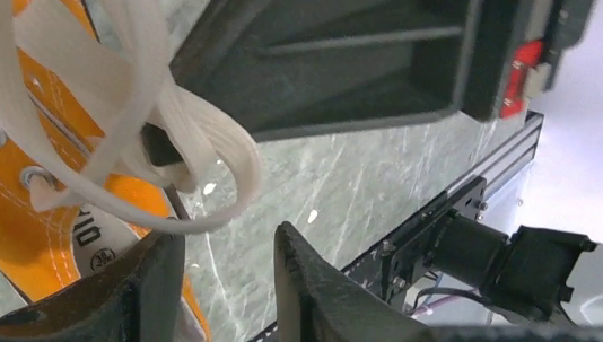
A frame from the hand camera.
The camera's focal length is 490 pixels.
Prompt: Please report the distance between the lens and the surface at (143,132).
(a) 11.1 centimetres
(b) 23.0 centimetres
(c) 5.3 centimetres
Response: a

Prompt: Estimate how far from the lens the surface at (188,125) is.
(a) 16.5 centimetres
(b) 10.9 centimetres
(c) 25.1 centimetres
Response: b

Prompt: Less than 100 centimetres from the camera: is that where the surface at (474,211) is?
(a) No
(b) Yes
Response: b

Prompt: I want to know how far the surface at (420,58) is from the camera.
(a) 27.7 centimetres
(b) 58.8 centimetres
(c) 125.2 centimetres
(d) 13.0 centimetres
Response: d

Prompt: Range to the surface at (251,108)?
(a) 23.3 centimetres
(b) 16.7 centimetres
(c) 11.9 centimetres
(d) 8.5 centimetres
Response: c

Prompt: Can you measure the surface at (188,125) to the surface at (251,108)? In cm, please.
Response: 1.7 centimetres

